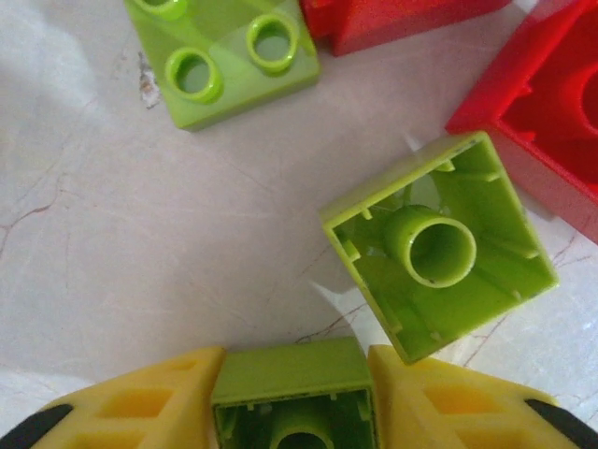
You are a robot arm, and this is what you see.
[request] The lime green lego at x=291, y=384 to point x=377, y=209, how far (cm)?
[reply] 4.2
[request] Checking: how far is the upturned green lego at x=438, y=248 from my camera right now (cm)?
[reply] 7.8
[request] What is the distance between the upturned green lego at x=438, y=248 and point x=366, y=56, measured point to point (cm)?
[reply] 4.4
